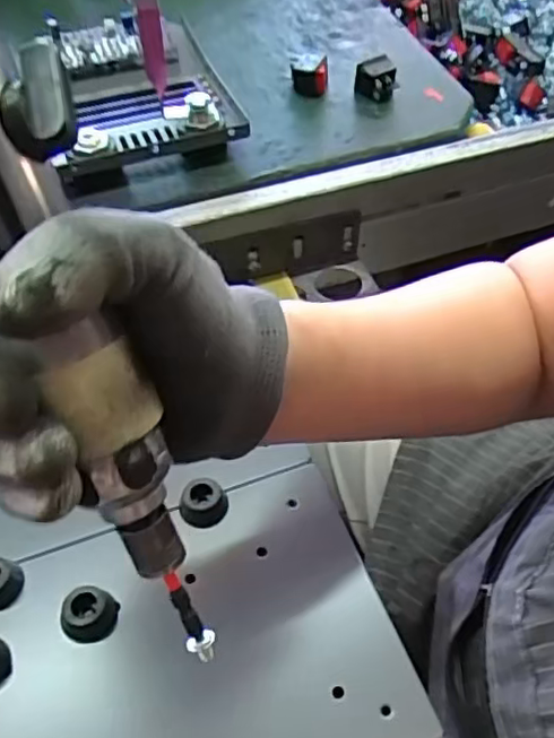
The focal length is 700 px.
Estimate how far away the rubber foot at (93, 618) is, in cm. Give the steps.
Edge pixels: (60, 614), (118, 614)
Physical size ~ 2.7 cm
Size in the image = 118 - 60 = 58 px
Distance = focal length * physical size / size in the image = 700 * 2.7 / 58 = 32.6 cm
